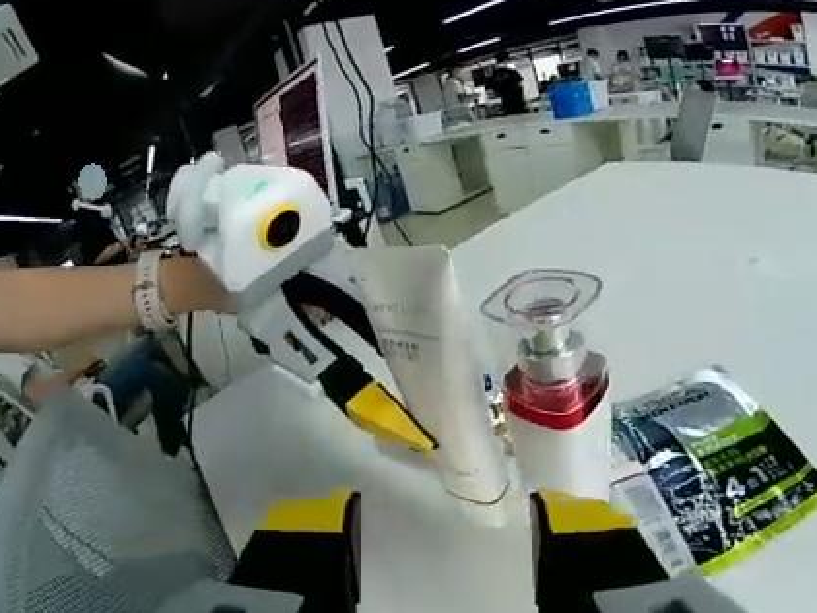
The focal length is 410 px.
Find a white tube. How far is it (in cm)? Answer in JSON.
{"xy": [429, 342], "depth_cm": 17.3}
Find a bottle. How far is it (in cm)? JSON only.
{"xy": [559, 379], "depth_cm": 14.7}
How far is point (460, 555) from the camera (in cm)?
22.1
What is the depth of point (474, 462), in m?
0.199
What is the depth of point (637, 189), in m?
0.763
